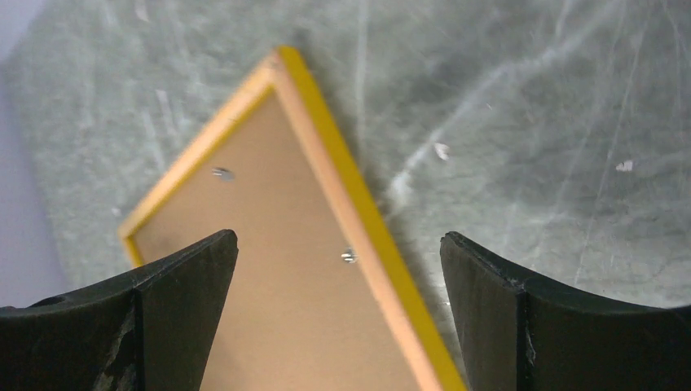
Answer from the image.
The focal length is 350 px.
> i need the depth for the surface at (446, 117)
approx. 0.179 m
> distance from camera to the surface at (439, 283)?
approx. 0.200 m
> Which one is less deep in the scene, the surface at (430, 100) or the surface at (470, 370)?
the surface at (470, 370)
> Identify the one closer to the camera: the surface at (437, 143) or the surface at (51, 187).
the surface at (437, 143)
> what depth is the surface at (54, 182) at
approx. 0.575 m
